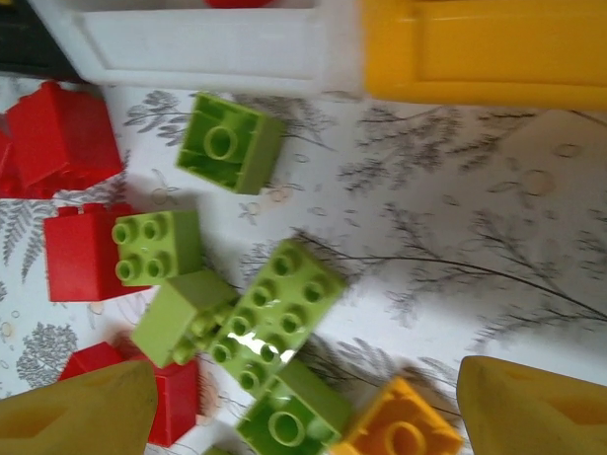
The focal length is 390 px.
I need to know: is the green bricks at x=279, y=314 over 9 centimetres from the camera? Yes.
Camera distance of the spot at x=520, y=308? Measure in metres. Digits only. 0.134
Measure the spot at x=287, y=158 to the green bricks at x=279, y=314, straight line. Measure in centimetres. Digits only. 6.5
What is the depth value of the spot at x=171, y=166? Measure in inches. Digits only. 7.3
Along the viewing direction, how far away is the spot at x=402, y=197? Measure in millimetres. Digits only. 147
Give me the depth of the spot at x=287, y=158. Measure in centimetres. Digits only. 16.3
